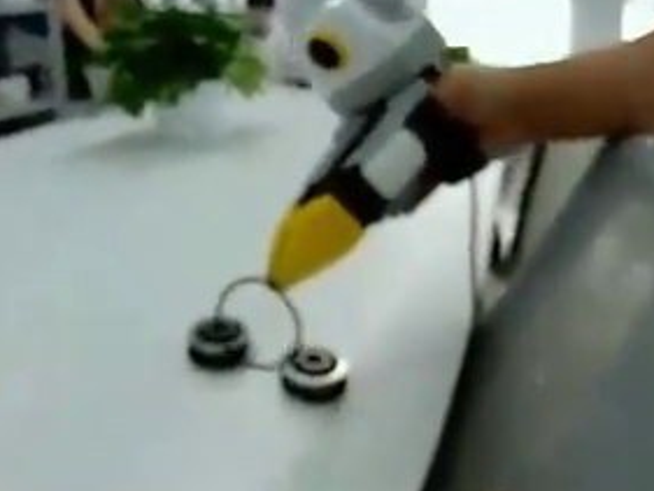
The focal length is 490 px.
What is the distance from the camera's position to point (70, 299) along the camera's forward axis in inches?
14.89

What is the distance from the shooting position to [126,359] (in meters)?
0.314

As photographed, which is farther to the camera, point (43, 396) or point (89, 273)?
point (89, 273)

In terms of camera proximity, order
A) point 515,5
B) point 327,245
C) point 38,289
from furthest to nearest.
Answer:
1. point 515,5
2. point 38,289
3. point 327,245

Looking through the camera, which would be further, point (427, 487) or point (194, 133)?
point (194, 133)

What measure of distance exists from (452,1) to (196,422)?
5350 mm

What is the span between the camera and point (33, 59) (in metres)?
2.511

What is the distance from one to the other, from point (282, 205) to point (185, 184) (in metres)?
0.170

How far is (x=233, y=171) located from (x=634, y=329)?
637 millimetres

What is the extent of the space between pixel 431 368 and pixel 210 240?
10.83 inches

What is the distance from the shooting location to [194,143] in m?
0.947

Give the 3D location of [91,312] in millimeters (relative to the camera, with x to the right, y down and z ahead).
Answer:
(-188, 54, 364)

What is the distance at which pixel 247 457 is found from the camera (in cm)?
24.8

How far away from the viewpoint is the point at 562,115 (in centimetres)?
29.6

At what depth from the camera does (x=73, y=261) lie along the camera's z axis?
445 mm

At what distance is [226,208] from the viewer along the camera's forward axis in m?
0.601

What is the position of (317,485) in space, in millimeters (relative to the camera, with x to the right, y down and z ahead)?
(-1, 123, 234)

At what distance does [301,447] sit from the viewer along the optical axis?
25.7 centimetres

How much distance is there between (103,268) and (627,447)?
1.435 ft

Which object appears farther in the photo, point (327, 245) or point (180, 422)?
point (180, 422)

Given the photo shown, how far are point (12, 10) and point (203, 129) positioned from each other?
1754mm

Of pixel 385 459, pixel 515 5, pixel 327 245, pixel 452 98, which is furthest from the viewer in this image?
pixel 515 5

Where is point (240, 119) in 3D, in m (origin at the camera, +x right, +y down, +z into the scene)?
(-0.209, -0.320, 1.210)
